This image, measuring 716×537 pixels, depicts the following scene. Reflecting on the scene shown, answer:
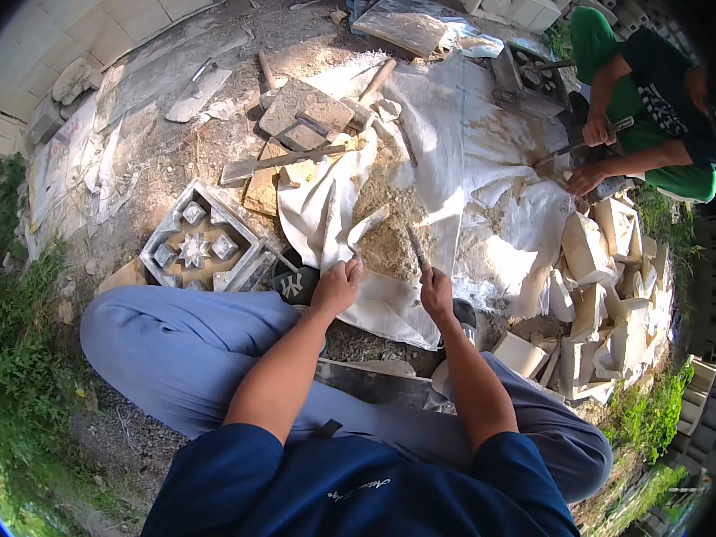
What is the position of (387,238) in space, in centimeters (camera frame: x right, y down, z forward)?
(7.1, -7.3, 65.8)

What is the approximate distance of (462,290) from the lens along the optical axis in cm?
67.4

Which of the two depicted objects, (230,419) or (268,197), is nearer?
(230,419)

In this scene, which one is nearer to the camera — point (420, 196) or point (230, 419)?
point (230, 419)

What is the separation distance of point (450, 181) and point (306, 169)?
362mm

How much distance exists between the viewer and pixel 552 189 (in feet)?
2.258

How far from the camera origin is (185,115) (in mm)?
624

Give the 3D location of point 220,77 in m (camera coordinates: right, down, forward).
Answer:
(-0.426, -0.617, 0.639)

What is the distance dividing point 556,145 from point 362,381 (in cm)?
94.1

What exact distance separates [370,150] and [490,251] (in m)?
0.414

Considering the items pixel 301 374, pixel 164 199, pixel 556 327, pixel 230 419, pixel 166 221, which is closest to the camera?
pixel 230 419

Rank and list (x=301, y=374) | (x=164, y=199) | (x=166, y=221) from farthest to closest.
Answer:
(x=164, y=199) → (x=166, y=221) → (x=301, y=374)

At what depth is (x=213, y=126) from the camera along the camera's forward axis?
2.086 ft

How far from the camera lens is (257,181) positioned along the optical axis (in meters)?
0.628

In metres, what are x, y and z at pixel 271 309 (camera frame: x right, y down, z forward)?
(-0.160, 0.076, 0.488)

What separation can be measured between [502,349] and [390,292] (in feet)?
1.204

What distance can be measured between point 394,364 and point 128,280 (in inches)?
29.47

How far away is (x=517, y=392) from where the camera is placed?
0.439 metres

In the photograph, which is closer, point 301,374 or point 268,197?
point 301,374

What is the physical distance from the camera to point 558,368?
0.684 metres

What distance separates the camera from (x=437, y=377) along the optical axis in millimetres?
624

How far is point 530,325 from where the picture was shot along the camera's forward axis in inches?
28.07

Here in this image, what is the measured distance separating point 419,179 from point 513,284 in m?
0.386
